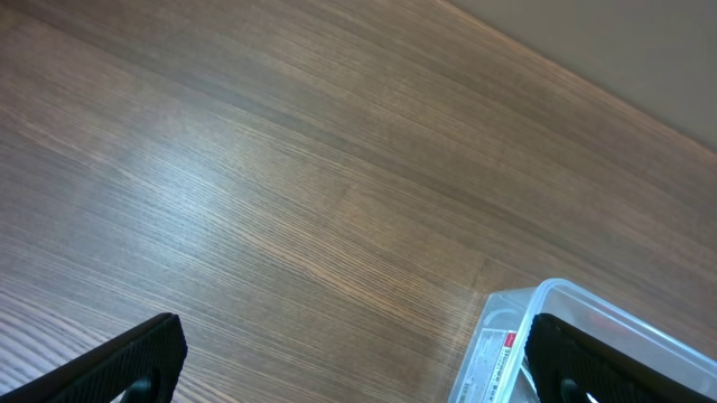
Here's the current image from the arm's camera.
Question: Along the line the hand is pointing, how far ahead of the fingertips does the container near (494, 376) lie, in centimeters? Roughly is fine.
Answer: The container near (494, 376): 12 cm.

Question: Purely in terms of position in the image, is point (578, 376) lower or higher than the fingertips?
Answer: In the image, point (578, 376) appears lower than the fingertips.

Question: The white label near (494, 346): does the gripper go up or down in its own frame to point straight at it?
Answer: Move the gripper down.

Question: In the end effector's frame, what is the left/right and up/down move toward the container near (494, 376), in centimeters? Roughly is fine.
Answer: Move 11 cm to the right and 17 cm down.

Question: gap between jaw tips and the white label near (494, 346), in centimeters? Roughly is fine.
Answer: 26 cm.

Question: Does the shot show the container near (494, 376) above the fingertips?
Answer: No.

